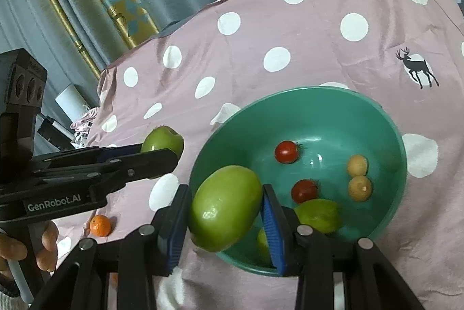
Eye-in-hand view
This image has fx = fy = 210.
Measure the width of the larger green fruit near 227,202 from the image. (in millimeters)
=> 33 millimeters
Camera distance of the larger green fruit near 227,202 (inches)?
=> 3.8 inches
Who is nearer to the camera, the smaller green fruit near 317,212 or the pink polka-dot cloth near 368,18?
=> The smaller green fruit
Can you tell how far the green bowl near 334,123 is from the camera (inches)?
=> 9.1 inches
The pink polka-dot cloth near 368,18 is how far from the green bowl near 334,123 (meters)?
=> 0.303 meters
